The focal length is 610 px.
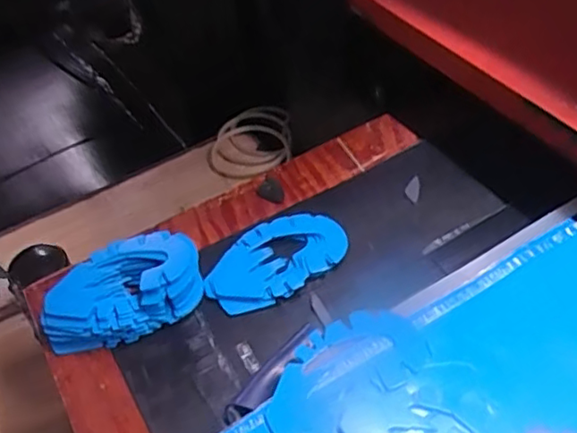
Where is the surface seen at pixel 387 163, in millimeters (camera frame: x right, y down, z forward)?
(105, -56, 651)

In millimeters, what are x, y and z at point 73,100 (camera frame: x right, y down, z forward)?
(-494, -267, 1379)

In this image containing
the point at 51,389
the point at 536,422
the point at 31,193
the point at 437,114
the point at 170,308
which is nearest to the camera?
the point at 536,422

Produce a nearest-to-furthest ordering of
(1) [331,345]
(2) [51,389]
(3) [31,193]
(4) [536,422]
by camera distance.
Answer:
(4) [536,422]
(1) [331,345]
(2) [51,389]
(3) [31,193]

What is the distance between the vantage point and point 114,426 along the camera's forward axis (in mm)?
467

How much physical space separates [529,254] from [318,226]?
182mm

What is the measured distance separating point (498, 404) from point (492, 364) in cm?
3.1

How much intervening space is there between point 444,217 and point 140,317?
0.959 ft

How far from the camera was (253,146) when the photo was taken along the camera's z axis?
108.8cm

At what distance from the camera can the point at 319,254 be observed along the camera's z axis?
0.554m

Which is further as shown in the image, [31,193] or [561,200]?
[31,193]

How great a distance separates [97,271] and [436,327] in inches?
11.29

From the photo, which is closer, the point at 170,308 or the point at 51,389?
the point at 170,308

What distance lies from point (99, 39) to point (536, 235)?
1478mm

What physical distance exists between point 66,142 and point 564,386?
1.193 meters

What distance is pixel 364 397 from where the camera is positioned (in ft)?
1.386

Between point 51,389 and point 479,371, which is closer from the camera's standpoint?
point 479,371

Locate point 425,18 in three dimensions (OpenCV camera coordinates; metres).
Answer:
(0.135, -0.196, 0.612)

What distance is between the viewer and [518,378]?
43.6 cm

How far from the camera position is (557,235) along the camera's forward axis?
20.42 inches

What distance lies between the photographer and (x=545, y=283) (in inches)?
19.20

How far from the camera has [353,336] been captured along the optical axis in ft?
1.519

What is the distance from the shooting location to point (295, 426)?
415 mm
